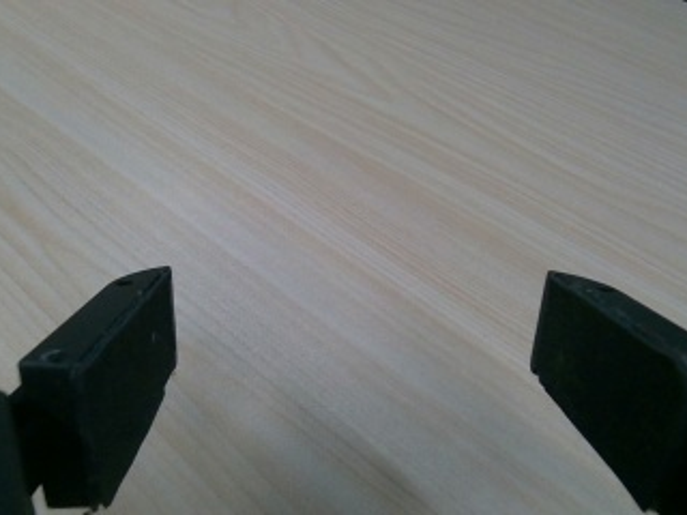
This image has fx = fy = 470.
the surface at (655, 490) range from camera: 7 cm.
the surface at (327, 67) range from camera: 25 cm.
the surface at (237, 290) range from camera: 15 cm.
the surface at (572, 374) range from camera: 9 cm.
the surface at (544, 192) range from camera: 22 cm.
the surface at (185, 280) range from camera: 15 cm.
